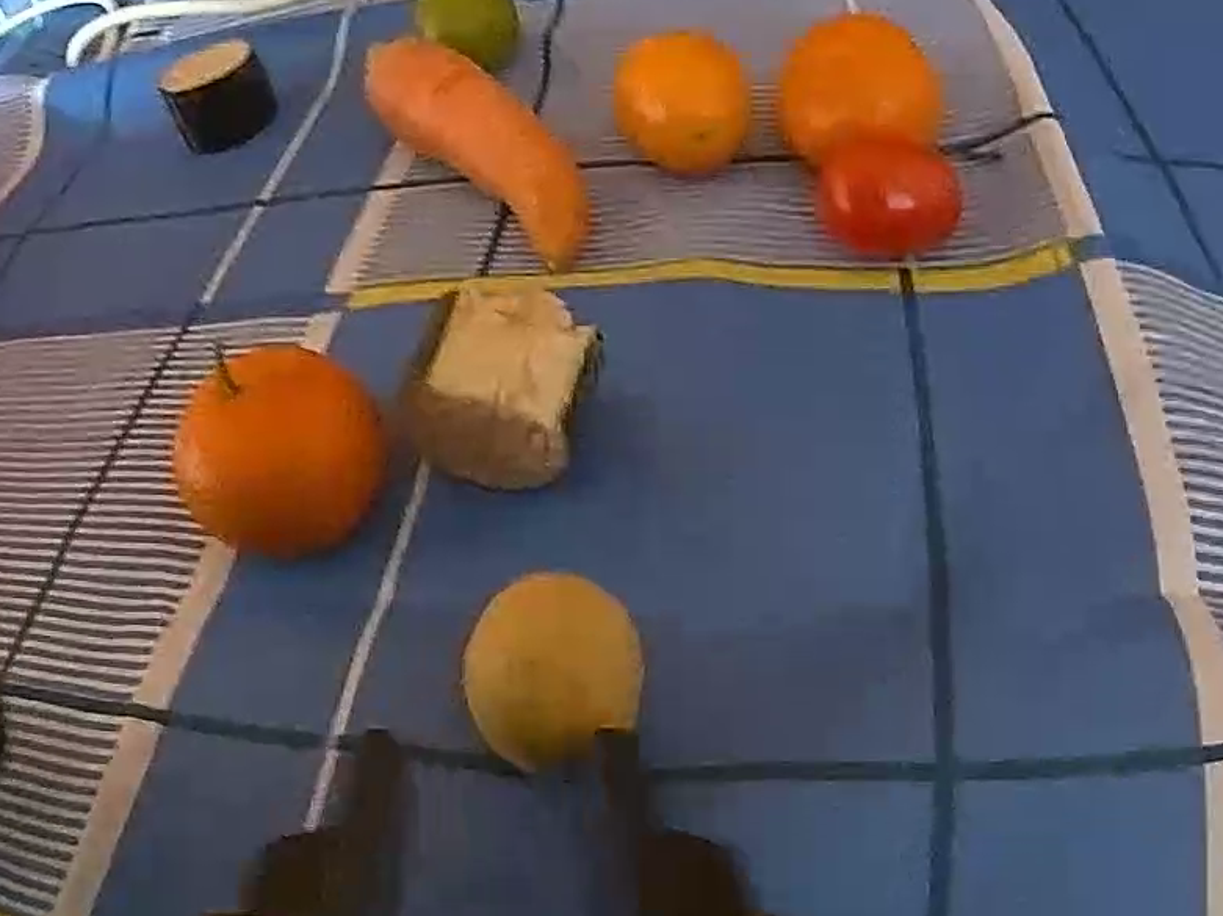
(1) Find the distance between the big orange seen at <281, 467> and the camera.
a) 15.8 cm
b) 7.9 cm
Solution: a
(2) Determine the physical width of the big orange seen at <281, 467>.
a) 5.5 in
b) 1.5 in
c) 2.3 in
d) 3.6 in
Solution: b
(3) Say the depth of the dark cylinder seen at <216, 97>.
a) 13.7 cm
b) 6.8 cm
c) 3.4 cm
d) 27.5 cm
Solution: d
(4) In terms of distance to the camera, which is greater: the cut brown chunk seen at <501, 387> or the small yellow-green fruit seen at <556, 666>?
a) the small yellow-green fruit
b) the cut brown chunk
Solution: b
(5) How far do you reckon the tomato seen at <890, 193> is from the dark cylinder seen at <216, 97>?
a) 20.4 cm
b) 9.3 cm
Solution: a
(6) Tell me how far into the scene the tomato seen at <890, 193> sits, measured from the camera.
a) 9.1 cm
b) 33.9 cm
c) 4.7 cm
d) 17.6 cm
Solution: d
